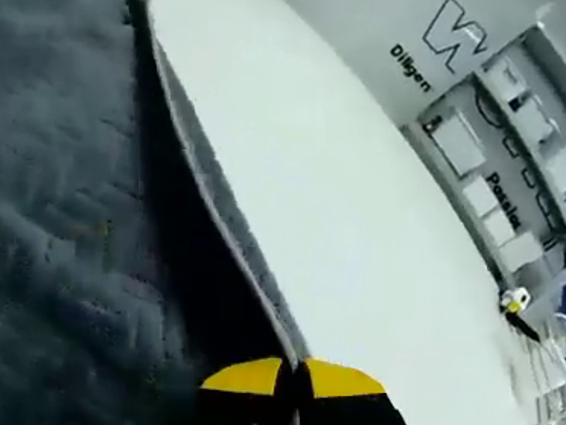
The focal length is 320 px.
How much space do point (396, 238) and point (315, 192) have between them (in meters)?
0.153

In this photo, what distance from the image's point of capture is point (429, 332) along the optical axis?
0.327 meters

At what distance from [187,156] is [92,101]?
7.6cm

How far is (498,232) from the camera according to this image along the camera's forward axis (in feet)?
6.015

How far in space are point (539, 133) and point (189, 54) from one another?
216.6 centimetres

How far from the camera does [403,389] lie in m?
0.235

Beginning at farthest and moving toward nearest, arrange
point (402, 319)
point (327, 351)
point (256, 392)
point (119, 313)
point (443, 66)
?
point (443, 66)
point (402, 319)
point (327, 351)
point (119, 313)
point (256, 392)

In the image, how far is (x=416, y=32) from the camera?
214.2 cm

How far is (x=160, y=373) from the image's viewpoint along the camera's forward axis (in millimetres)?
119

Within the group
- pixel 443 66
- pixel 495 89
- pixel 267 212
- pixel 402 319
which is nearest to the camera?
pixel 267 212

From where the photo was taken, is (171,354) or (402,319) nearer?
(171,354)

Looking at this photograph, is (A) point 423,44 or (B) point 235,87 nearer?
(B) point 235,87

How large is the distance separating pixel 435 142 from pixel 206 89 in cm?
207.1

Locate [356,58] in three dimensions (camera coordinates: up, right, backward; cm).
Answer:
(129.3, 61.6, -244.0)

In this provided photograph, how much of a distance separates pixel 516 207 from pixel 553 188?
70.1cm

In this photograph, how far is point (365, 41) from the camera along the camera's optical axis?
2351 mm

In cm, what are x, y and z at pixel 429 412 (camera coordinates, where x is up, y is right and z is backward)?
(-19.1, 14.0, -24.2)

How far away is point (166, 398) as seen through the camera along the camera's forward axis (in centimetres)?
11.4

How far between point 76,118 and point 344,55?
2719mm

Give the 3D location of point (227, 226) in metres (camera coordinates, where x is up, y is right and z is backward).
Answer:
(-0.008, -0.033, -0.191)

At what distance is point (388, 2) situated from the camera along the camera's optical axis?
83.64 inches

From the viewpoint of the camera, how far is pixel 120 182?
0.160 meters

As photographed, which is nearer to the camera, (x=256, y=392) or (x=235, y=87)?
(x=256, y=392)
